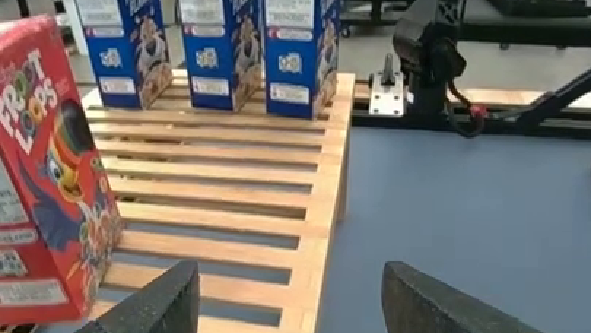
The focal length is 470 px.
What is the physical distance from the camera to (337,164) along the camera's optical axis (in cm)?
32.8

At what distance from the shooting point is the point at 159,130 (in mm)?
372

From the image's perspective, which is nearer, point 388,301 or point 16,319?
point 388,301

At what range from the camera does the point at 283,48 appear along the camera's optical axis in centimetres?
36.3

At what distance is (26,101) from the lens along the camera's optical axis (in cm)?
17.6

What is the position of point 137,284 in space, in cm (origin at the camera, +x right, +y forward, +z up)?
(-7.8, 22.5, -5.8)

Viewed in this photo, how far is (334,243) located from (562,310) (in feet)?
0.71

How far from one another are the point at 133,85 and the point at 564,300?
0.43m

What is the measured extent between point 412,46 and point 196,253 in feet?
1.75

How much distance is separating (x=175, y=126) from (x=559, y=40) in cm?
93.3

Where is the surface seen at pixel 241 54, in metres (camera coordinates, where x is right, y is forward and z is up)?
(-0.046, 0.393, 0.091)

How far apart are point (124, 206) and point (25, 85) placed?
0.12 meters

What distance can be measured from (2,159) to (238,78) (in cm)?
25.5

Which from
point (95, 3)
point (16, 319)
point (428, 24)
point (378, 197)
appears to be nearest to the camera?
point (16, 319)

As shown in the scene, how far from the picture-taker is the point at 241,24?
1.261 ft

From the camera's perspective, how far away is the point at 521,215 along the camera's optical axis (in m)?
0.56

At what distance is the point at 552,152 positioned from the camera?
68.3 cm

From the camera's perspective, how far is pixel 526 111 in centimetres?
71.5

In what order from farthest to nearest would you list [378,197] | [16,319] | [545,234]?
1. [378,197]
2. [545,234]
3. [16,319]

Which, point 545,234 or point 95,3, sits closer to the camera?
point 95,3

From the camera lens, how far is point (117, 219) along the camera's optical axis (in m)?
0.25

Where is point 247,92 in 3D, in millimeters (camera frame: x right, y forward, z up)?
(-43, 414, 64)
